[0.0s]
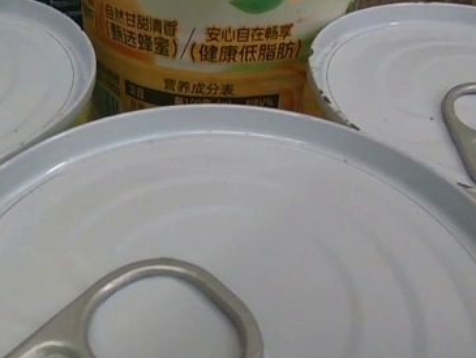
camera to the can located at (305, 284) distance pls That's 6.2 cm.
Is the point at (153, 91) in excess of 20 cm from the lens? nope
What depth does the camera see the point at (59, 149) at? Looks like 7.4 cm.
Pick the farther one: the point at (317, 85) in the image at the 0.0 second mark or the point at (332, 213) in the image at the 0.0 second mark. The point at (317, 85) in the image at the 0.0 second mark is more distant.
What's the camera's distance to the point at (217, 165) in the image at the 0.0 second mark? Depth: 7.7 cm.
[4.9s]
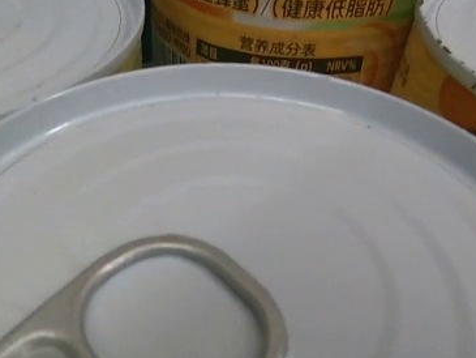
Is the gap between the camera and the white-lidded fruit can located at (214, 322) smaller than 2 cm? nope
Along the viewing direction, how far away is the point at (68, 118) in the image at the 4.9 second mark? 6.9 cm or so.
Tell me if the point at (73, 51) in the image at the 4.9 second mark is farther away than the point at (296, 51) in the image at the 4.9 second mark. nope
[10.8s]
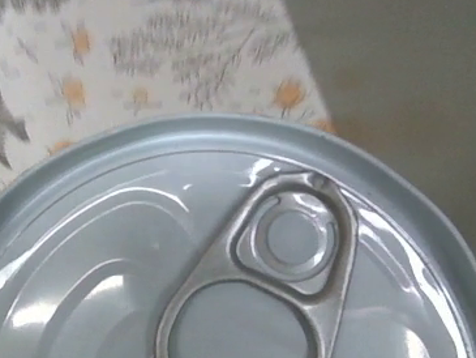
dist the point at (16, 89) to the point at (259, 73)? That's roughly 15.0 cm.
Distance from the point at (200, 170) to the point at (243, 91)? approx 23.4 cm
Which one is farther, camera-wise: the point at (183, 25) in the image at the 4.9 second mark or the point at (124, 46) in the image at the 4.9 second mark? It would be the point at (183, 25) in the image at the 4.9 second mark.
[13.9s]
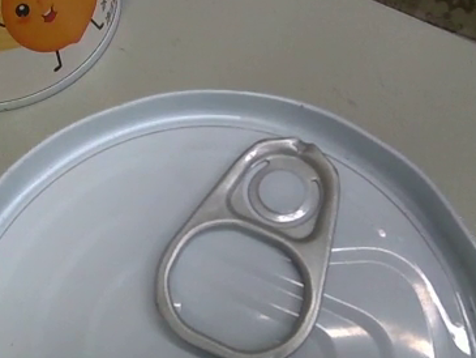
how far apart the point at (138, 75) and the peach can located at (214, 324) That's roughly 10.1 cm.
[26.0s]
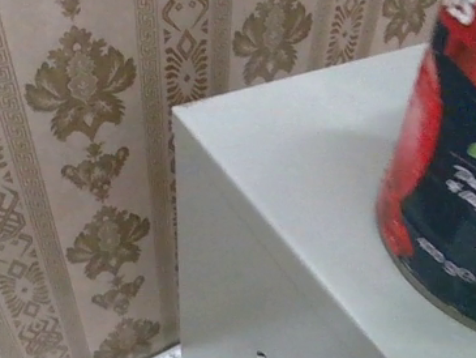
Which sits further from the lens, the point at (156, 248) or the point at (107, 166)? The point at (156, 248) is more distant.
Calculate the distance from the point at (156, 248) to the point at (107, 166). That's roughly 10.3 cm.
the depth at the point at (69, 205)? Approximately 34.5 cm.
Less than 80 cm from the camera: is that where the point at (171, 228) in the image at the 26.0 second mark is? yep
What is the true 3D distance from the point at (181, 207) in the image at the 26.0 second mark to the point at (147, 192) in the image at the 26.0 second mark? About 18.6 cm.
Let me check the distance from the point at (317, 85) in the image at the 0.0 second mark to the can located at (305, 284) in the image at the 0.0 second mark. Around 4.6 cm.
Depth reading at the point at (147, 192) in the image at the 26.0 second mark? Depth: 38.1 cm.
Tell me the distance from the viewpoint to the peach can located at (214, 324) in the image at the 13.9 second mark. Around 6.8 cm.
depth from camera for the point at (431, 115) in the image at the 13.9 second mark I'd estimate 14.8 cm.
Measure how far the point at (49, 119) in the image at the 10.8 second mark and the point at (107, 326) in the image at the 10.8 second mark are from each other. Just about 25.0 cm.
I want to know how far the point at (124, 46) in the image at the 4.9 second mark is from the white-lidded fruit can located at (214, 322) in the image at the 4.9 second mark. Somewhere around 5.0 cm.
